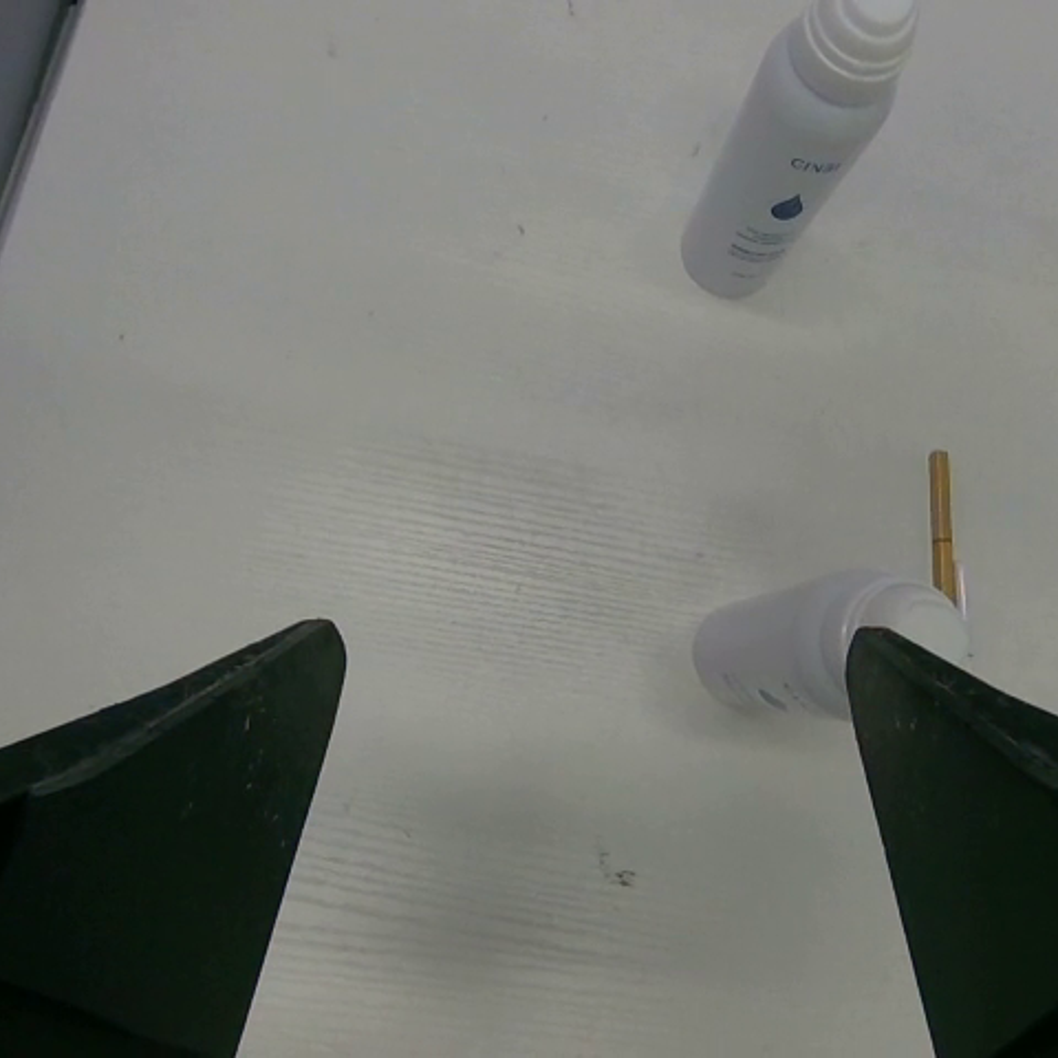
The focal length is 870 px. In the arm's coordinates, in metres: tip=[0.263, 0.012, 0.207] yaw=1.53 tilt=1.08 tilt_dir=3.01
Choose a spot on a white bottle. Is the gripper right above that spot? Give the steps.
White bottle: pixel (818, 100)
Going straight down, the gripper lands at: (526, 681)
Offset right in the picture ≈ 0.072 m
Offset up in the picture ≈ 0.164 m
Picture right, in the arm's axes = (cos(yaw), sin(yaw)) = (cos(1.53), sin(1.53)) = (0.041, 0.999)
Picture up, in the arm's axes = (-sin(yaw), cos(yaw)) = (-0.999, 0.041)
Move = offset right · picture right + offset up · picture up = 0.072 · (0.041, 0.999) + 0.164 · (-0.999, 0.041) = (-0.161, 0.079) m
New position = tip + move = (0.263, 0.012) + (-0.161, 0.079) = (0.102, 0.091) m
Length of the move = √((-0.161)² + 0.079²) = 0.179 m
Lined up (within 0.02 m)? 0.179 ≥ 0.02, so no
